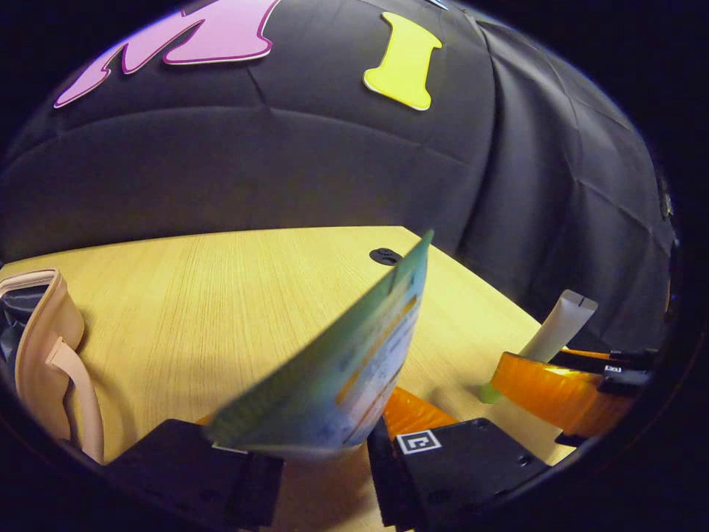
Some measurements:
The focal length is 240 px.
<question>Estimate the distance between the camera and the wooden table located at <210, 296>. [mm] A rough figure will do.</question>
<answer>The camera's distance to the wooden table located at <210, 296> comes out to 224 mm.</answer>
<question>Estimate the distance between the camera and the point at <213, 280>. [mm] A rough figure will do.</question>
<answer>The camera's distance to the point at <213, 280> comes out to 248 mm.</answer>
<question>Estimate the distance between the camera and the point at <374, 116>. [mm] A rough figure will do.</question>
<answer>The camera's distance to the point at <374, 116> comes out to 315 mm.</answer>
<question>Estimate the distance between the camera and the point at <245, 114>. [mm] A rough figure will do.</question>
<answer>The camera's distance to the point at <245, 114> comes out to 236 mm.</answer>
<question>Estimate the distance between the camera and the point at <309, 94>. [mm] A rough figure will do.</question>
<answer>The camera's distance to the point at <309, 94> comes out to 252 mm.</answer>
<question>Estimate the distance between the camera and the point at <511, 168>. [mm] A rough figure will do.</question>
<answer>The camera's distance to the point at <511, 168> comes out to 450 mm.</answer>
